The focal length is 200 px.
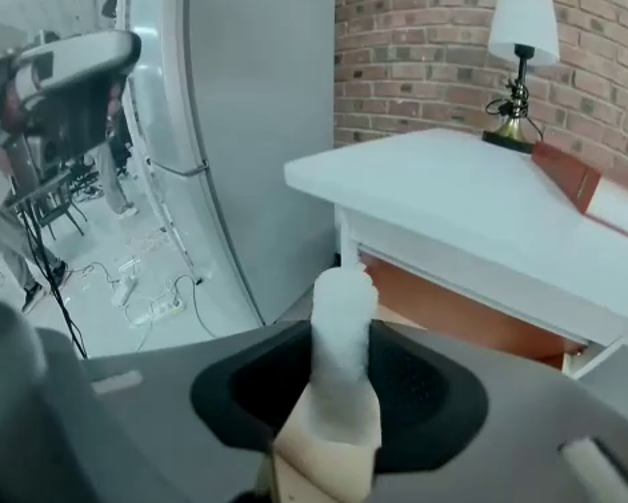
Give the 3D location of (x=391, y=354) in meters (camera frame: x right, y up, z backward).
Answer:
(0.032, -0.046, -0.080)

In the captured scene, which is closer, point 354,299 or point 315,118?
point 354,299

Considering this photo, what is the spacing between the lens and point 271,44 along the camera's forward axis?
0.34 m

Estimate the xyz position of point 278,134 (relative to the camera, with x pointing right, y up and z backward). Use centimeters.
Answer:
(-10.5, 31.3, -49.0)

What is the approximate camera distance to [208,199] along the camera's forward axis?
1.486 feet

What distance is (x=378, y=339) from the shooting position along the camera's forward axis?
0.09m

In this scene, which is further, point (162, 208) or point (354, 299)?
point (162, 208)

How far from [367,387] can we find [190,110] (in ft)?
1.62

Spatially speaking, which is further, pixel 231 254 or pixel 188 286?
pixel 188 286

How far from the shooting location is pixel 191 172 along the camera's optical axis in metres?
0.40

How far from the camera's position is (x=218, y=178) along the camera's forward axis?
1.443 ft

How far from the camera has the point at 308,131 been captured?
1.823 ft

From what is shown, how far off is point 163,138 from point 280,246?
1.548 feet

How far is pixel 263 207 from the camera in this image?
57.8 cm

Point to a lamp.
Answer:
(523, 26)

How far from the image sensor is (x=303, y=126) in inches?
20.91

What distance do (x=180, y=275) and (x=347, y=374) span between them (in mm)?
1364

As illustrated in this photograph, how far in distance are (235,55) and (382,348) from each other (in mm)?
553
